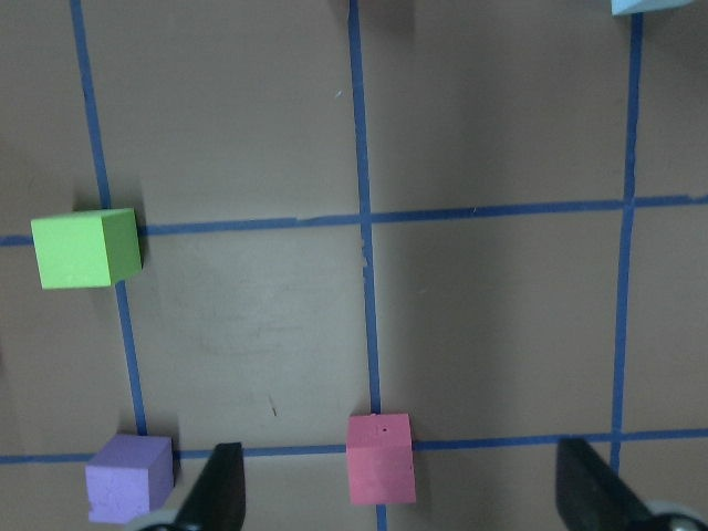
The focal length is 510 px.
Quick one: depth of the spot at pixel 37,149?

47.1 cm

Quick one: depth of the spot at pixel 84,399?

52.4 cm

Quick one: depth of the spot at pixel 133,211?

47.7 cm

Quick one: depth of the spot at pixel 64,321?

50.6 cm

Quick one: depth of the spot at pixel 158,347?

50.9 cm

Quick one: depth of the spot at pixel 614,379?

50.6 cm

